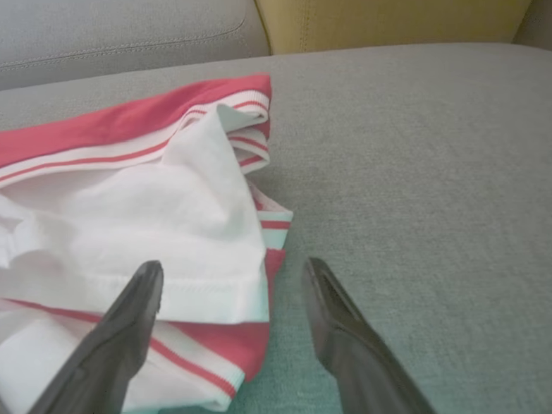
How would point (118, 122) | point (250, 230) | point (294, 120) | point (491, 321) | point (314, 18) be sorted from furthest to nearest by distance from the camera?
point (314, 18) > point (294, 120) > point (118, 122) > point (491, 321) > point (250, 230)

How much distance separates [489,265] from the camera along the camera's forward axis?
6.82 inches

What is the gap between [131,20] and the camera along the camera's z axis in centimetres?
48.5

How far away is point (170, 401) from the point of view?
107 millimetres

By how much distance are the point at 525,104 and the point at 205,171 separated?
253mm

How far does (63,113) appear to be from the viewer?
0.867 feet

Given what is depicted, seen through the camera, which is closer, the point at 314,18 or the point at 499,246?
the point at 499,246

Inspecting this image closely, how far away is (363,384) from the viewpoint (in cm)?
7.0

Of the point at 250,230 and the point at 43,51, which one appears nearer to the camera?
the point at 250,230

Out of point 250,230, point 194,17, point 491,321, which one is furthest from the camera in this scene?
point 194,17

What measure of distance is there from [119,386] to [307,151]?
0.18m

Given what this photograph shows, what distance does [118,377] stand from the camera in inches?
2.65

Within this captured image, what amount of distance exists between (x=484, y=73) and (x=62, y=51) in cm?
49.6

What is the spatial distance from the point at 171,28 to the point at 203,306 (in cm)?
47.3

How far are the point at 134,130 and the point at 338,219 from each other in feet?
0.39

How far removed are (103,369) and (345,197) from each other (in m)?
0.16

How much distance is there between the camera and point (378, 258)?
0.565 feet

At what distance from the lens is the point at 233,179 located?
0.450 ft

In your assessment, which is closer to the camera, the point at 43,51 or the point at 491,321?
the point at 491,321

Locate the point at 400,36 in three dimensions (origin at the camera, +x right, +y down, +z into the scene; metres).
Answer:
(0.148, -0.205, 0.461)

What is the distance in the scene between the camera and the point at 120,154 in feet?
0.57

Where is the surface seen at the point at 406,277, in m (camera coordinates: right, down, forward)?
(0.059, 0.033, 0.166)

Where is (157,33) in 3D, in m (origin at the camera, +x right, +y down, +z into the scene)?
(-0.163, -0.238, 0.480)
